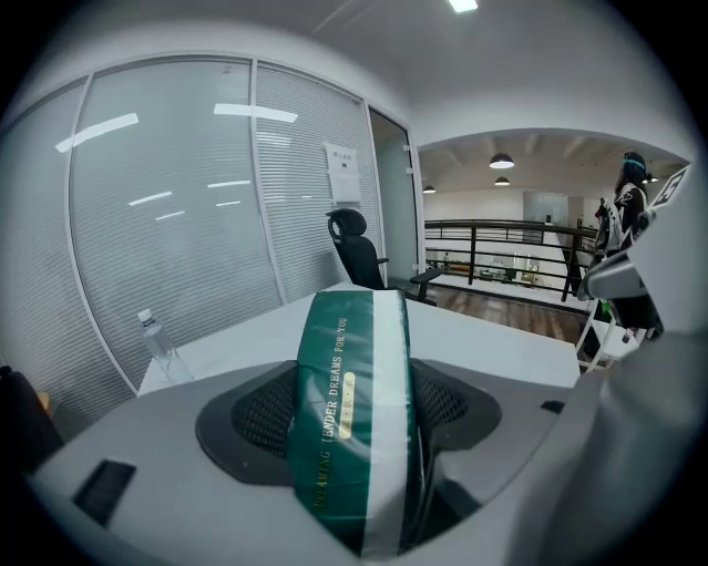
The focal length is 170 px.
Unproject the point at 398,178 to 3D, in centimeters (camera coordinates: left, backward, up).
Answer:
(-60.1, -200.3, 140.6)

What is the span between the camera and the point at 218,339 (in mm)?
509

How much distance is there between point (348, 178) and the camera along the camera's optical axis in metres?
1.224

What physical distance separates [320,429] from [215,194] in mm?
1049

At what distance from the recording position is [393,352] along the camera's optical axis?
8.4 centimetres

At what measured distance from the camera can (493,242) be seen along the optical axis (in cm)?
213.4

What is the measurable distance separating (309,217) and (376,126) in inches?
65.87

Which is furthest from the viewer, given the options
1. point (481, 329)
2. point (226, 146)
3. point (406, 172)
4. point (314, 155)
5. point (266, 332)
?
point (406, 172)

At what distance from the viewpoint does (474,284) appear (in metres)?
2.179

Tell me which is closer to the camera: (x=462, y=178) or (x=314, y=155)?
(x=314, y=155)

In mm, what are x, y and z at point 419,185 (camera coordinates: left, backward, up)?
(-910, -2041, 1352)

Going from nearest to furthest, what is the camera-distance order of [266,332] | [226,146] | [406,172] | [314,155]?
1. [266,332]
2. [226,146]
3. [314,155]
4. [406,172]

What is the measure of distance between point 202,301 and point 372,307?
3.255 ft

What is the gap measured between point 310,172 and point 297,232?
1.434ft

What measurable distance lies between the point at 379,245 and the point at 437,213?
4626 millimetres

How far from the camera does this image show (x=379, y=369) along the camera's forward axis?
7.9 cm

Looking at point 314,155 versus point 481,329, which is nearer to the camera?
point 481,329

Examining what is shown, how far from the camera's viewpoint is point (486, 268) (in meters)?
2.231

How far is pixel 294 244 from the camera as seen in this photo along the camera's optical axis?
3.347 ft

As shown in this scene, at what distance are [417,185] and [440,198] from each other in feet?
11.733

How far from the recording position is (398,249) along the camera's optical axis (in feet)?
7.473

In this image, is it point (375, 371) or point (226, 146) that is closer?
point (375, 371)

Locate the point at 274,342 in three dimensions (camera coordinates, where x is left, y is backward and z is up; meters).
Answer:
(0.254, -0.488, -0.192)
